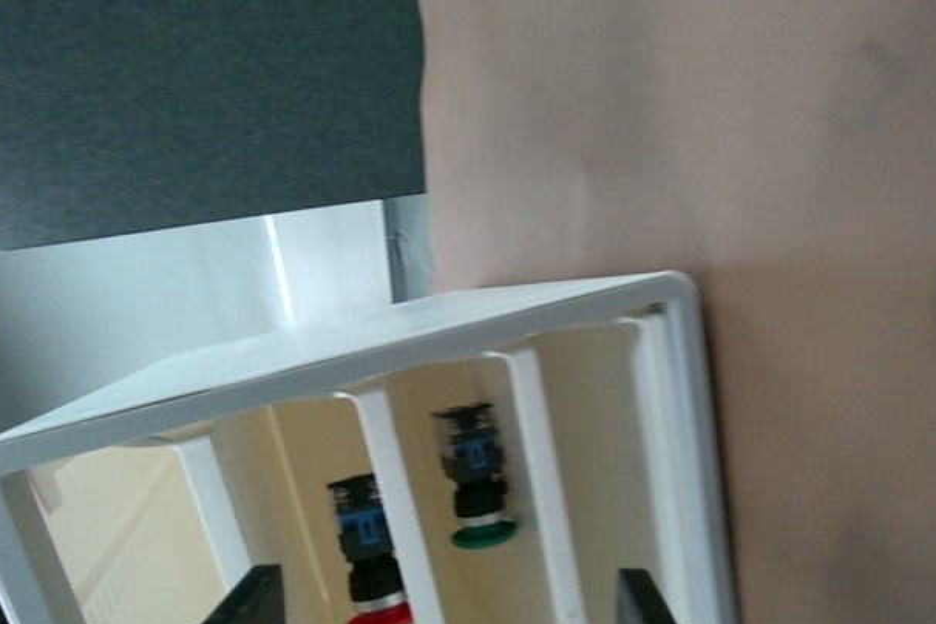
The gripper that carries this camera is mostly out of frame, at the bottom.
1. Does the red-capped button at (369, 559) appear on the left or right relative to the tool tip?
Left
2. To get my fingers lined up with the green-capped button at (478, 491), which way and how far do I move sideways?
0.5 cm to the right
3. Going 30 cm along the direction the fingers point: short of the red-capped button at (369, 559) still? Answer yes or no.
No
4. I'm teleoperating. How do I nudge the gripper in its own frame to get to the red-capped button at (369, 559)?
4.7 cm to the left; 3.9 cm down; 12.7 cm forward
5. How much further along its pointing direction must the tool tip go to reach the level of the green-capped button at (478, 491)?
Approx. 17.0 cm
